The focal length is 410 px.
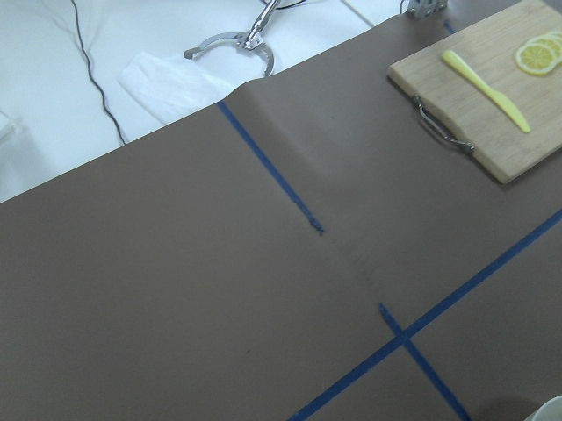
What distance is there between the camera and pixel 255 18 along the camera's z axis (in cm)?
70.8

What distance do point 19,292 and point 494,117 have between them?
61.3cm

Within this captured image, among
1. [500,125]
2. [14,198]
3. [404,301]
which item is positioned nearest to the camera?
[404,301]

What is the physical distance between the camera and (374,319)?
1.408 feet

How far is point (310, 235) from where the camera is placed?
47.3cm

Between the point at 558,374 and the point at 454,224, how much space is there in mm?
187

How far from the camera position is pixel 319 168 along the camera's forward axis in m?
0.521

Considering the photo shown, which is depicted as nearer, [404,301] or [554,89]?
[404,301]

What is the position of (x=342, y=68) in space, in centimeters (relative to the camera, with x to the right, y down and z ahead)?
(9.2, -21.7, 61.5)

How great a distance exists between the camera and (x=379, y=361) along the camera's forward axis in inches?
16.10

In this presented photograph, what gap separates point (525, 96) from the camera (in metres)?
0.575

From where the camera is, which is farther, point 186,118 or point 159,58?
point 159,58

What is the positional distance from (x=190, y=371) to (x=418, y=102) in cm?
45.8

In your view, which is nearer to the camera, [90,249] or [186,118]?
[90,249]

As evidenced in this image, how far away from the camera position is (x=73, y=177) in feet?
1.616

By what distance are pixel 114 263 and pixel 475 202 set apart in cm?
43.4

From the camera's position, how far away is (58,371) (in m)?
0.382

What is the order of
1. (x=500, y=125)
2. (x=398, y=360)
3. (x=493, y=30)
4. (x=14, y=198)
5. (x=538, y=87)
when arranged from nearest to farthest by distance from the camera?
1. (x=398, y=360)
2. (x=14, y=198)
3. (x=500, y=125)
4. (x=538, y=87)
5. (x=493, y=30)

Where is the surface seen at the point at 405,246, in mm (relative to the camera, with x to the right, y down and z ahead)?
(144, 40, 475)

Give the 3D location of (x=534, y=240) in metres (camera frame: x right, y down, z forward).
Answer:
(0.304, 0.033, 0.490)

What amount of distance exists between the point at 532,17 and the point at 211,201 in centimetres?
60.6

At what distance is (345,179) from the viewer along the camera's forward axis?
1.694 ft

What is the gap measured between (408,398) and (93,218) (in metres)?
0.385
